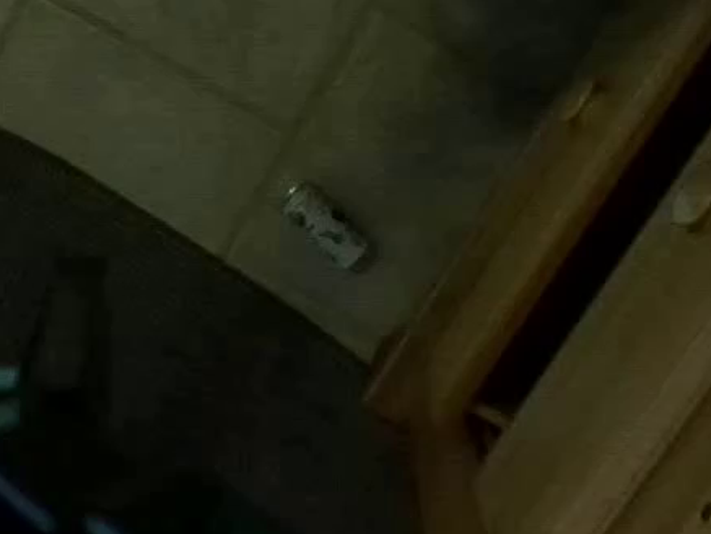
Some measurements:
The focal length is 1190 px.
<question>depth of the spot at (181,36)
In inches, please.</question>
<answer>49.1 inches</answer>
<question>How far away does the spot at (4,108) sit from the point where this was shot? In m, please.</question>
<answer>1.269 meters</answer>
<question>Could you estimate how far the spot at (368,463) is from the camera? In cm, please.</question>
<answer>138.2 centimeters</answer>
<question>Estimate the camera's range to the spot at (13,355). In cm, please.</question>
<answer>134.7 centimeters</answer>
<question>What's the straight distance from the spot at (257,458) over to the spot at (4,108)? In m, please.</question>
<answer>0.488 meters</answer>
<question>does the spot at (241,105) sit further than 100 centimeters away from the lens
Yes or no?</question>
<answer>yes</answer>
